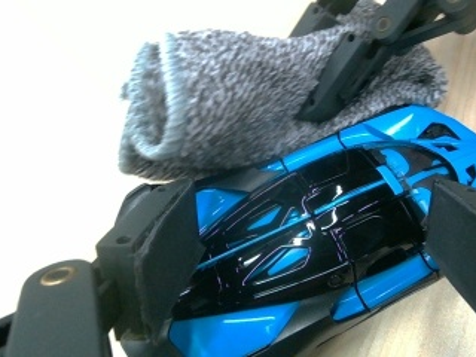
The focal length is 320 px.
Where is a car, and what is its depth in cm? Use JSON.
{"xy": [313, 216], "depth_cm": 9.2}
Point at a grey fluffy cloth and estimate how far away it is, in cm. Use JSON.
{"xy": [220, 85], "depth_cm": 9.9}
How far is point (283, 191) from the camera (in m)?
0.108
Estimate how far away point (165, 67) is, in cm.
9.7
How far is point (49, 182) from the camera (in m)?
0.145
